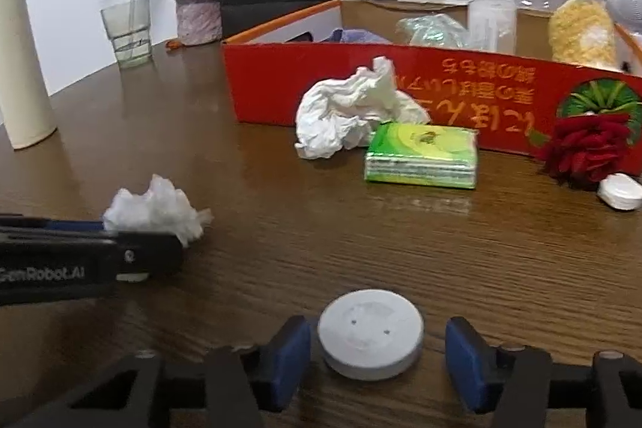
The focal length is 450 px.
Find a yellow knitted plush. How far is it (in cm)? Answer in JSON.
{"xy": [579, 29], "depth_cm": 29.7}
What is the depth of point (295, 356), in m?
0.114
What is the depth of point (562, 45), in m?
0.308
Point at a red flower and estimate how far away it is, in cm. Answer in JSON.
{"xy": [586, 149], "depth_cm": 23.8}
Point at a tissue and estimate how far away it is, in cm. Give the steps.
Location: (339, 113)
Edge pixels: (296, 129), (399, 90)
Apparent span = √((399 - 296)² + (129 - 90)²) = 110 px
Physical span ≈ 7.0 cm
Depth = focal length · physical span / apparent span = 450 · 7.0 / 110 = 28.6 cm
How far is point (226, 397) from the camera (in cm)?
7.3
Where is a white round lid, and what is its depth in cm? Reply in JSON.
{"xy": [372, 331], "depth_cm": 16.6}
